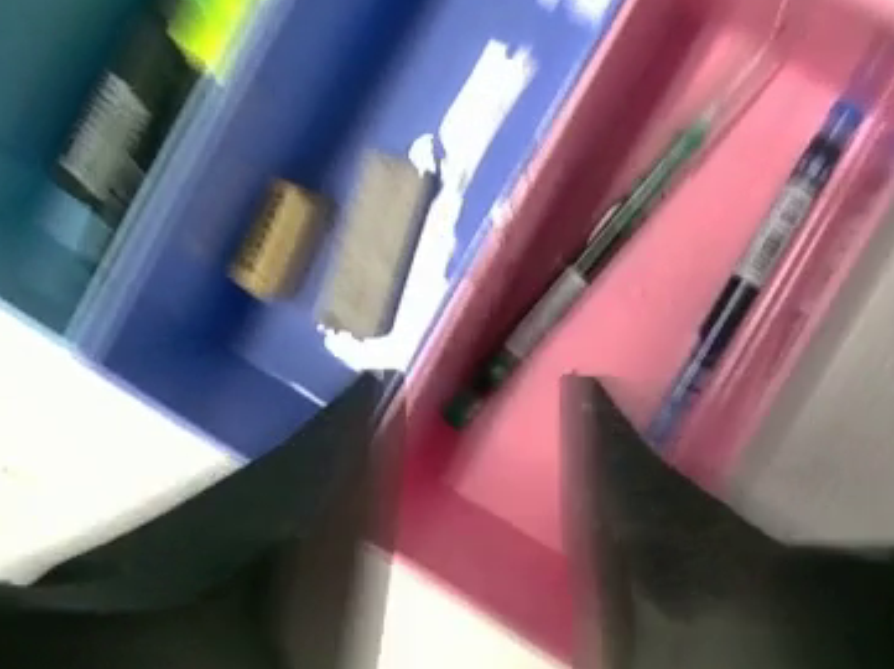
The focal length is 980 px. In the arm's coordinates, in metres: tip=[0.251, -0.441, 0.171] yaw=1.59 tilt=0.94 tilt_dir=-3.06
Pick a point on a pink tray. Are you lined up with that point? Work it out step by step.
Pink tray: at (479, 494)
Spot straight below the gripper: (544, 369)
Error right in the picture ≈ -0.020 m
Error up in the picture ≈ -0.037 m
Picture right, in the arm's axes = (cos(yaw), sin(yaw)) = (cos(1.59), sin(1.59)) = (-0.019, 1.000)
Picture up, in the arm's axes = (-sin(yaw), cos(yaw)) = (-1.000, -0.019)
Move = error right * picture right + error up * picture up = -0.020 * (-0.019, 1.000) + (-0.037) * (-1.000, -0.019) = (0.037, -0.019) m
New position = tip + move = (0.251, -0.441) + (0.037, -0.019) = (0.288, -0.460) m
Length of the move = sqrt(0.037^2 + (-0.019)^2) = 0.042 m
Lined up (within 0.02 m)? 0.042 >= 0.02, so no
